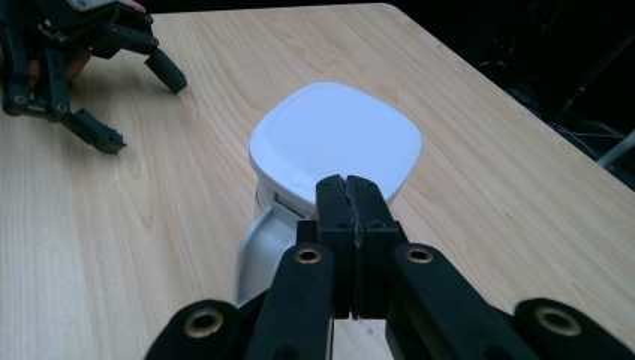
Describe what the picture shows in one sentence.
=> A black gripper reaches toward a white container with a rounded top on a light wooden table, with another black gripper at the upper left.
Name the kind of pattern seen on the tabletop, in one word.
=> Woodgrain
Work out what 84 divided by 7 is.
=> It is 12.
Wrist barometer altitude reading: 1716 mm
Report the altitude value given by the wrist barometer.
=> 1716 mm
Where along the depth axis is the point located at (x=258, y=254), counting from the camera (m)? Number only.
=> 0.156
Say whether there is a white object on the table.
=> Yes, there is.
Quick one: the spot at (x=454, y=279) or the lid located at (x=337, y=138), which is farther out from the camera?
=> lid located at (x=337, y=138)
